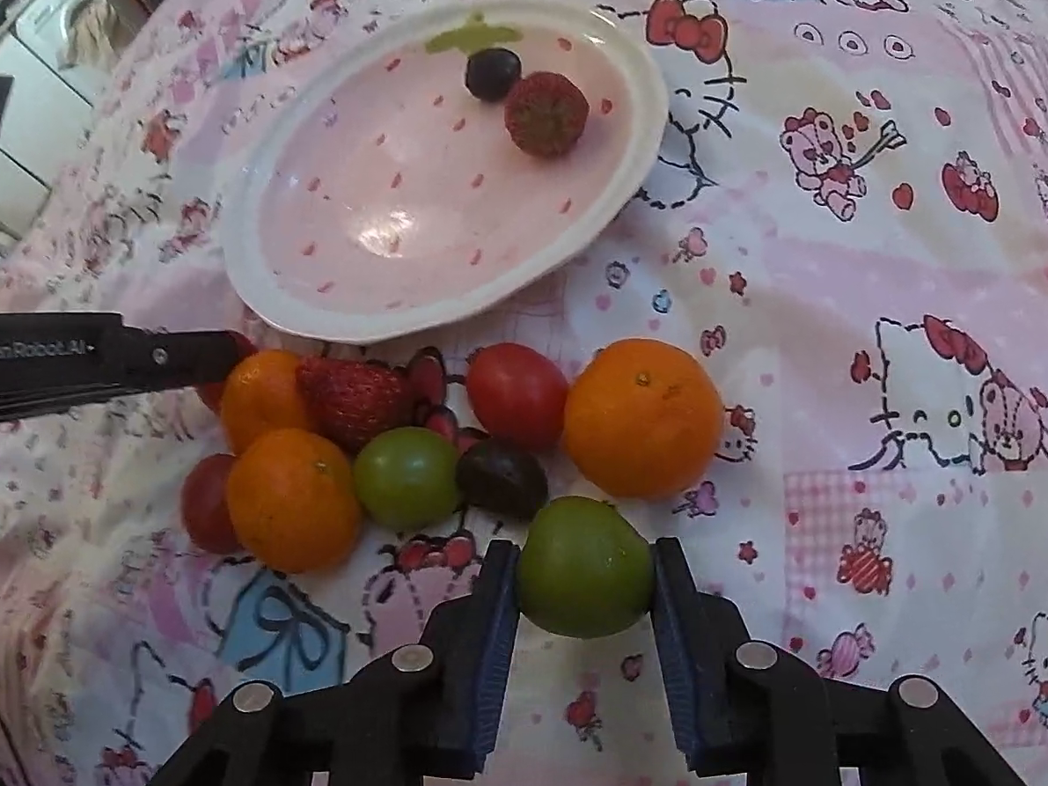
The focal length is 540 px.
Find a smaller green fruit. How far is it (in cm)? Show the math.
Pixel: (403, 473)
Opposite edges: (404, 427), (408, 530)
Apparent size = √((408 - 404)² + (530 - 427)²) = 103 px
Physical size ≈ 3.0 cm
Depth = focal length × physical size / apparent size = 540 × 3.0 / 103 = 15.7 cm
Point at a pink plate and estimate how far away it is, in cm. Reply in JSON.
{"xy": [388, 208], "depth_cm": 21.5}
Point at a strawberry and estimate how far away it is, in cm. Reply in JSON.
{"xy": [354, 402], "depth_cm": 16.0}
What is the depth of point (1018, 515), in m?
0.12
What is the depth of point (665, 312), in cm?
17.4
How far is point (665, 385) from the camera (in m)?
0.14
